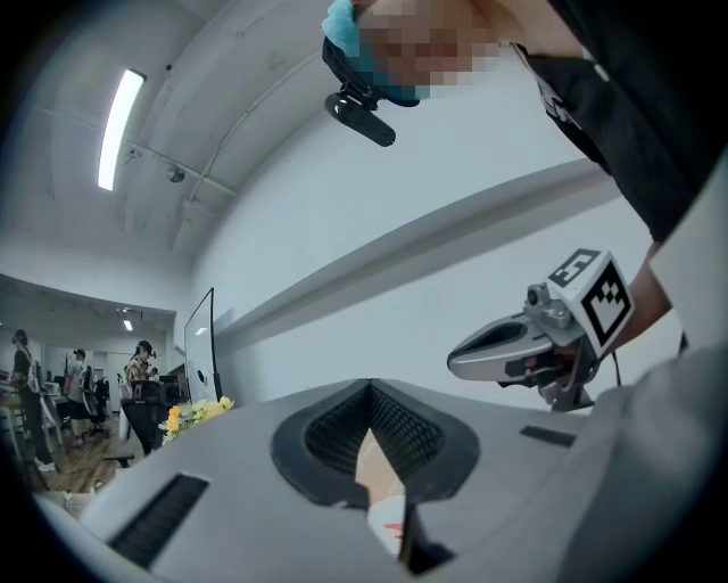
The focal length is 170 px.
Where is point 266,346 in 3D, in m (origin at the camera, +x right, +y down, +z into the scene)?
(-0.666, 0.364, 1.031)

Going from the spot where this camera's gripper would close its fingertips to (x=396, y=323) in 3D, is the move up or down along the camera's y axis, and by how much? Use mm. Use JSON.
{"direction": "down", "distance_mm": 74}

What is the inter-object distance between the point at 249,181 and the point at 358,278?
5.553 feet

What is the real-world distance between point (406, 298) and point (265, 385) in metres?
1.101

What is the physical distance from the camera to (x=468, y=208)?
1.792ft

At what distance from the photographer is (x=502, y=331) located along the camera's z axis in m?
0.166

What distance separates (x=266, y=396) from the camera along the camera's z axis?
3.230 feet

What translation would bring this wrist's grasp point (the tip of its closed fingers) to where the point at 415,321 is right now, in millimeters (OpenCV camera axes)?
(186, 60, 540)

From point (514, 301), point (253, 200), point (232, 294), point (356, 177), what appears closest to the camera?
point (514, 301)

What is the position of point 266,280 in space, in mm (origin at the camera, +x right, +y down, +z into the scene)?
(-550, -66, 874)

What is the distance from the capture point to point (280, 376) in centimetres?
94.1

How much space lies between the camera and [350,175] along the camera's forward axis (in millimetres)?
731

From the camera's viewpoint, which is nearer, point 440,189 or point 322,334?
point 440,189

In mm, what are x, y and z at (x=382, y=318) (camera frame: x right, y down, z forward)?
(70, 108, 712)

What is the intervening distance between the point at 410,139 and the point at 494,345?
0.904m

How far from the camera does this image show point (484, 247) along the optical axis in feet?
1.877

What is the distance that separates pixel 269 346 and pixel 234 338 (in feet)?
1.819

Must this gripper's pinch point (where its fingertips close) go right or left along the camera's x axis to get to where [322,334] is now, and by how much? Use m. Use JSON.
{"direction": "left", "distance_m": 0.228}

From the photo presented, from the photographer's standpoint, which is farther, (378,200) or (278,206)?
(278,206)

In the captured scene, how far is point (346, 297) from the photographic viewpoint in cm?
80.7

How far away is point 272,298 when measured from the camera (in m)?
0.838

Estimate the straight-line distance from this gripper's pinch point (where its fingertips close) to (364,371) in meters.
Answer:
0.671

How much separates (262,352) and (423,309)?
3.553 ft

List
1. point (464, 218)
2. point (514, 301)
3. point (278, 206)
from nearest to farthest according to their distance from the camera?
point (514, 301) < point (464, 218) < point (278, 206)

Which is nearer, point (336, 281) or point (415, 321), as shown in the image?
point (415, 321)

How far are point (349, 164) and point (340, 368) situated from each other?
1011mm

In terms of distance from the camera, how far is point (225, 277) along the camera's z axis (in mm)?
1183
